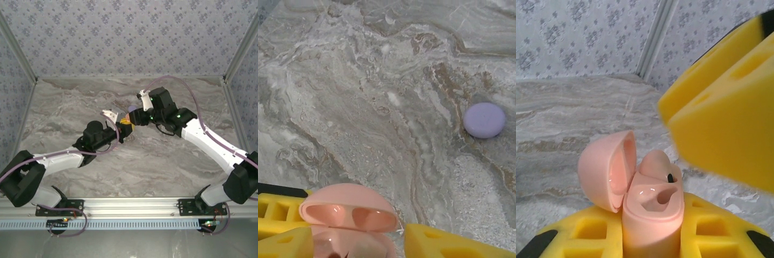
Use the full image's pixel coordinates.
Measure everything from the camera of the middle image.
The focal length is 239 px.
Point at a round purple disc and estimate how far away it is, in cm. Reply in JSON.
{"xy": [484, 120], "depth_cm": 30.3}
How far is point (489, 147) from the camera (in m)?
0.306
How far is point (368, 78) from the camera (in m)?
0.414
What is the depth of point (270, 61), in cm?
52.4
